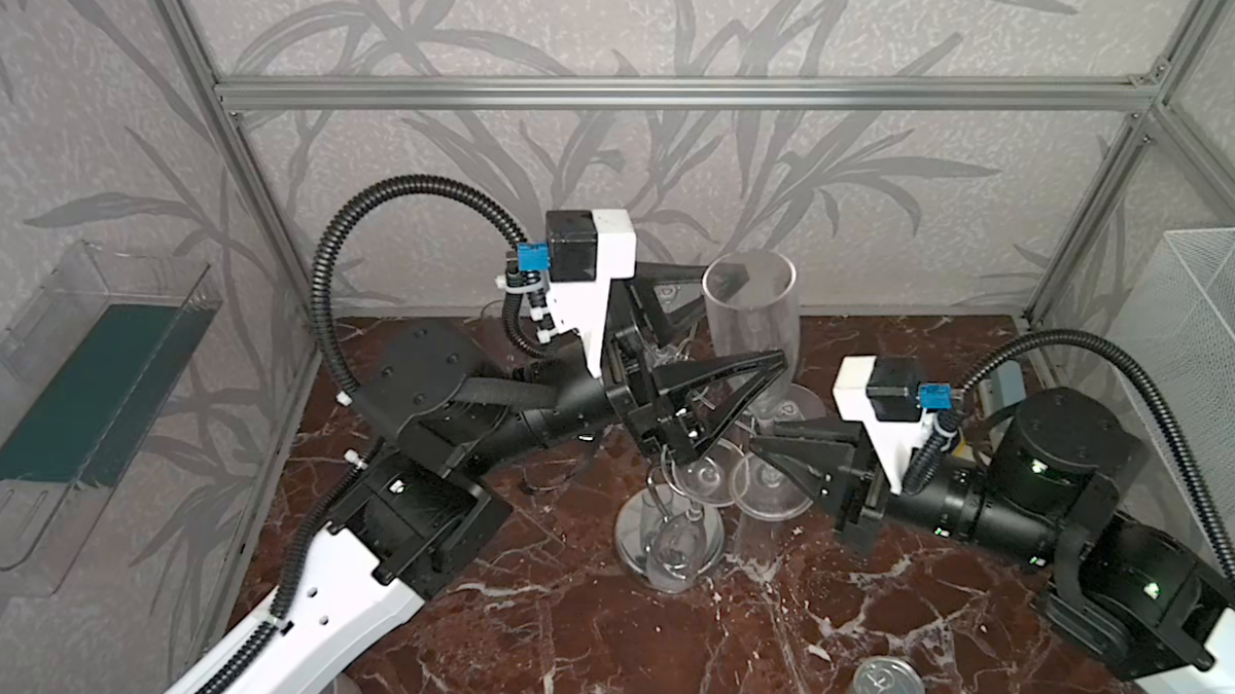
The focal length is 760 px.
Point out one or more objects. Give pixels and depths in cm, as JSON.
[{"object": "green mat in tray", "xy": [107, 393], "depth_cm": 65.4}, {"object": "aluminium frame crossbar", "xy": [232, 94], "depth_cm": 95.9}]
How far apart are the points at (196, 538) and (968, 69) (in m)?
1.146
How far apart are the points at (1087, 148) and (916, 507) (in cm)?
82.0
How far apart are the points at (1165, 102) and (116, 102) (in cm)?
124.1
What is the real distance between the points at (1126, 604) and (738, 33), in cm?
76.5
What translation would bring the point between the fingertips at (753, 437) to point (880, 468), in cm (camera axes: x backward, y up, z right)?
7.6, -1.4, 6.9
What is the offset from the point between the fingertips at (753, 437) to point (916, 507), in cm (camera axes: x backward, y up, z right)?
5.9, -4.1, 9.8
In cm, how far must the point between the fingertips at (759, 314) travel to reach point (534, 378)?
14.4
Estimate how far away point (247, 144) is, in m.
1.014
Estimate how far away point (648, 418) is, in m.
0.433
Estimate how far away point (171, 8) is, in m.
0.862
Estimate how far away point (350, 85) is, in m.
0.961
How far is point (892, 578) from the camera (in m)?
0.946
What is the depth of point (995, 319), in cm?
124.2
